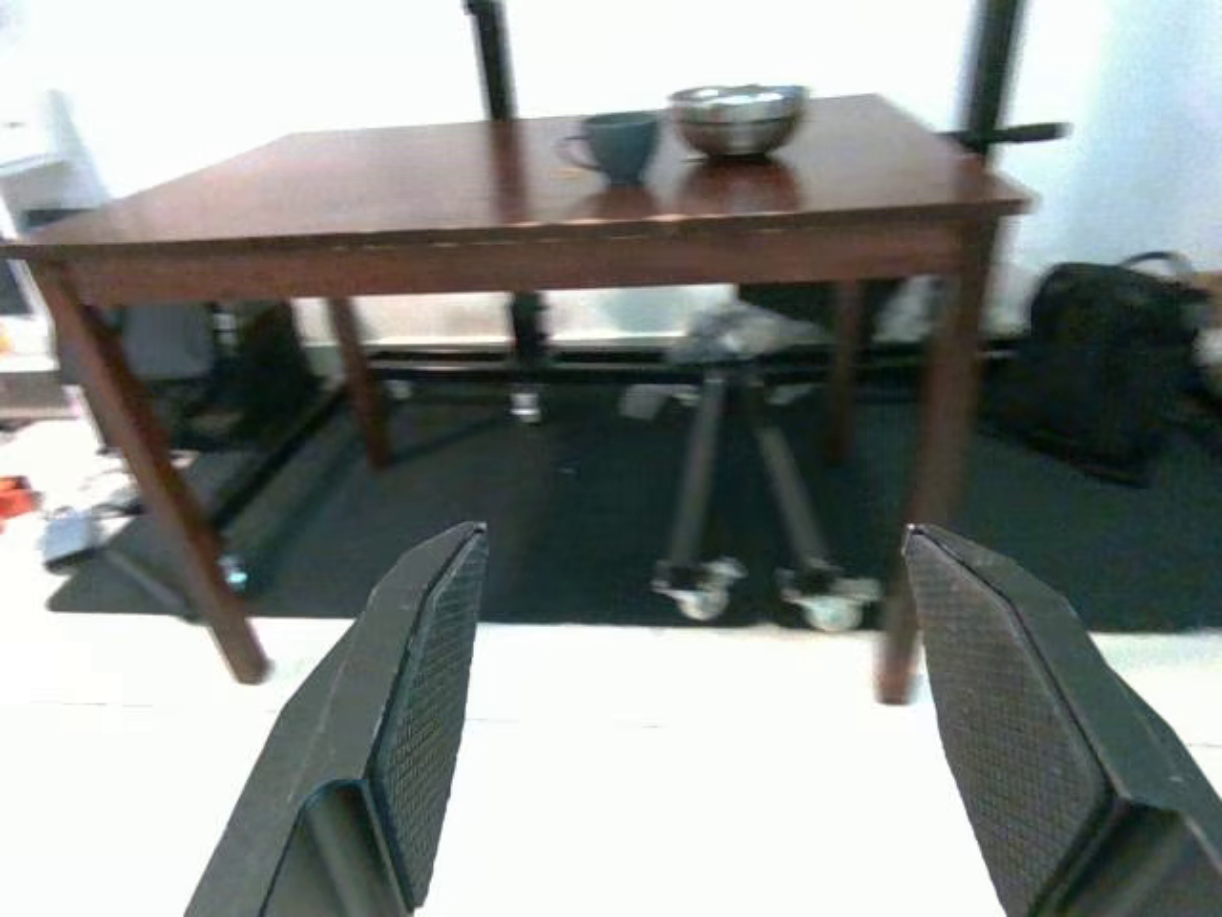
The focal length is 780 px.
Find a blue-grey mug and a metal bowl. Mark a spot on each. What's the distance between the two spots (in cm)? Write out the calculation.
Blue-grey mug: pixel (621, 146), depth: about 80.2 cm
Metal bowl: pixel (737, 115), depth: about 81.3 cm
Difference in the image plane: about 12.8 cm
Depth difference = 81.3 - 80.2 = 1.1 cm
Straight-line distance = sqrt(difference in the image plane^2 + depth difference^2) = sqrt(12.8^2 + 1.1^2) = 12.8 cm
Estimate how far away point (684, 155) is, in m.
0.887
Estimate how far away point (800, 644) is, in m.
1.100
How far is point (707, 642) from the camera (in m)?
1.120
